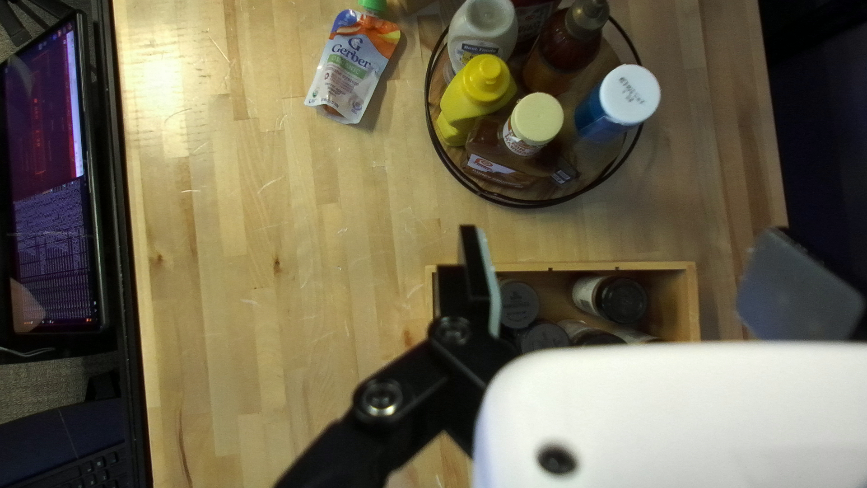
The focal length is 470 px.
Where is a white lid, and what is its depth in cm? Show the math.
Location: (630, 85)
Edge pixels: (606, 114), (653, 74)
Size in the image = √((653 - 606)² + (114 - 74)²) = 62 px
Actual size ≈ 4.2 cm
Distance from the camera = focal length · actual size / size in the image = 470 · 4.2 / 62 = 31.8 cm
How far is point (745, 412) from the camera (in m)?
0.074
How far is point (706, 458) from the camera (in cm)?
6.6
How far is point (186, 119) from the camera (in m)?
0.552
